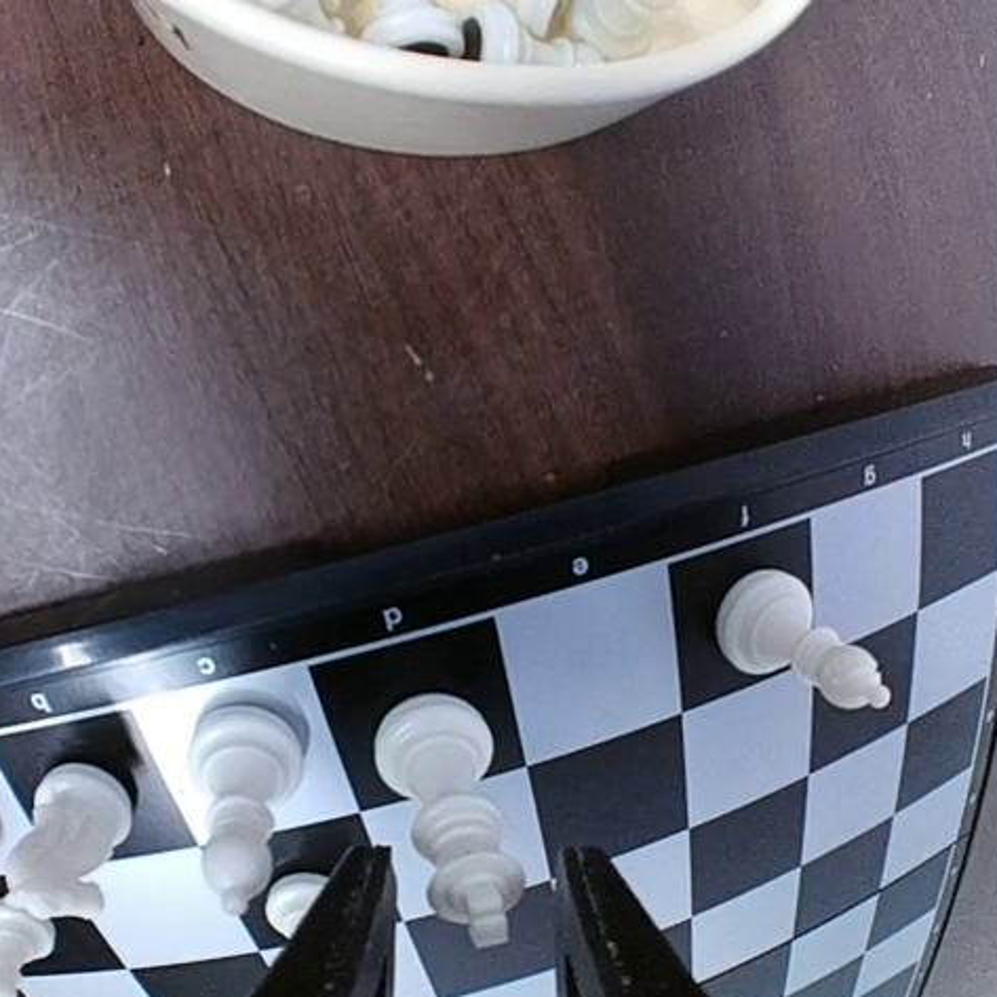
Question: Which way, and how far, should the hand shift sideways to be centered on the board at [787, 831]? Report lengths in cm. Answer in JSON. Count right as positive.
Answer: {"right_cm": 7.5}

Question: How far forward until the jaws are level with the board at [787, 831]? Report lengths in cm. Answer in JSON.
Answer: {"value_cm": 4.0}

